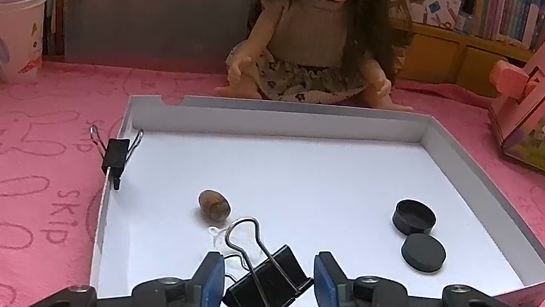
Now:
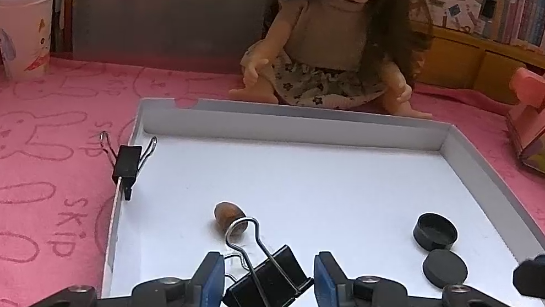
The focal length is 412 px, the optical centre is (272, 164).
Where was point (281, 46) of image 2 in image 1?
[264, 45]
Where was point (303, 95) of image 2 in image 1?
[286, 91]
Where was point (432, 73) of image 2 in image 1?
[414, 69]
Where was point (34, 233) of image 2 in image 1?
[29, 222]
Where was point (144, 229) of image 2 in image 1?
[133, 216]
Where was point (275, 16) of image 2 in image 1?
[258, 17]
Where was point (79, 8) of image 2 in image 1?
[70, 12]
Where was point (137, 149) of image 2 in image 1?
[125, 142]
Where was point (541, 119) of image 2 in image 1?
[521, 109]
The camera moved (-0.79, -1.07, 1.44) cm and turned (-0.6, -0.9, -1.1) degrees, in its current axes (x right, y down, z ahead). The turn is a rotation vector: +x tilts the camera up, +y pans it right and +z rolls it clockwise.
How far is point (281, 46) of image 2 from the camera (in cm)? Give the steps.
In image 1: (264, 45)
Lens distortion: small
With the camera's turn undone = (264, 45) rotated by (0.6, 0.9, 1.1) degrees = (273, 40)
Disparity in x = 273 - 281 = -8 px, too small to triangulate
Estimated depth ≈ 42.2 cm
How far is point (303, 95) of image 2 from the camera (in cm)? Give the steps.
In image 1: (286, 91)
Lens distortion: small
With the camera's turn undone = (286, 91) rotated by (0.6, 0.9, 1.1) degrees = (294, 87)
Disparity in x = 294 - 303 = -9 px, too small to triangulate
Estimated depth ≈ 44.5 cm
